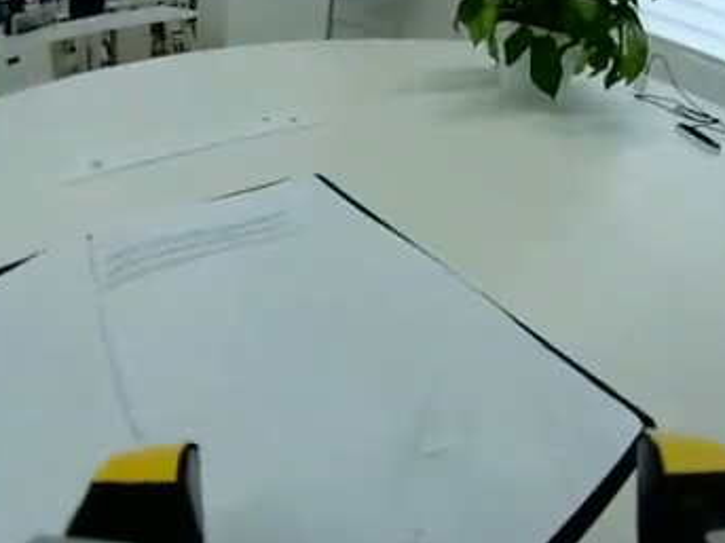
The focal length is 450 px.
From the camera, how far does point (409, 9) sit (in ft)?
9.077

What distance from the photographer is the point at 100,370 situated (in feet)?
0.600

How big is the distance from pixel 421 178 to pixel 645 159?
1.169 ft

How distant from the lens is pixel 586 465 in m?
0.153

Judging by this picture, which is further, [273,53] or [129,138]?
[273,53]

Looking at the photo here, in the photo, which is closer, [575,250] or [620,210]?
[575,250]

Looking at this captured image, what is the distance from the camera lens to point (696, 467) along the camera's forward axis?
6.7 cm

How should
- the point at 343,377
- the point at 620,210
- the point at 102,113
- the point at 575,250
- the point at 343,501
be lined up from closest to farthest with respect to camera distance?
1. the point at 343,501
2. the point at 343,377
3. the point at 575,250
4. the point at 620,210
5. the point at 102,113

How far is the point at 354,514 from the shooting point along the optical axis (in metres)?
0.141

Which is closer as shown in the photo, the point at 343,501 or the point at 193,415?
the point at 343,501

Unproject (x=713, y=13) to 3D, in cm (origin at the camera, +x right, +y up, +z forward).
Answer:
(162.7, 121.3, 133.6)

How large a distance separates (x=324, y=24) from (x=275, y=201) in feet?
9.531

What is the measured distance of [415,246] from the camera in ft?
0.981

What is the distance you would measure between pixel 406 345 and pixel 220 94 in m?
0.520

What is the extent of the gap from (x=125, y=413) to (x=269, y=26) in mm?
2831

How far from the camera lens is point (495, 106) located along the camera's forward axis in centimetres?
61.4

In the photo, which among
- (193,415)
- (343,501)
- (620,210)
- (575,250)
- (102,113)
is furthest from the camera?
(102,113)

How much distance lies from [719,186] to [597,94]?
477 millimetres

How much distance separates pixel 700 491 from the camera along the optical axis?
0.059m

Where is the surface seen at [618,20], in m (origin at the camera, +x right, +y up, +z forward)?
(0.393, 0.395, 0.530)

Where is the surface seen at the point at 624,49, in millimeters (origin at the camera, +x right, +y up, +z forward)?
(451, 388, 608)

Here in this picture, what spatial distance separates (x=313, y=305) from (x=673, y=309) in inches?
9.36

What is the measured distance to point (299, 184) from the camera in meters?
0.339
